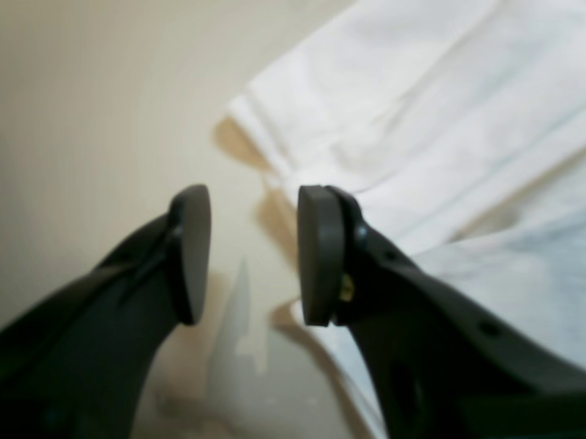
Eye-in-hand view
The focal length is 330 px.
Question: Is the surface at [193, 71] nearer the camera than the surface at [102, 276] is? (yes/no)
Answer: no

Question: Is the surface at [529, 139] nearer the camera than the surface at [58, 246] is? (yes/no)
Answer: yes

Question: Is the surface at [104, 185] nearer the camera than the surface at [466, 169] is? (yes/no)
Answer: no

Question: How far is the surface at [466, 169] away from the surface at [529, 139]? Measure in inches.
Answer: 1.2

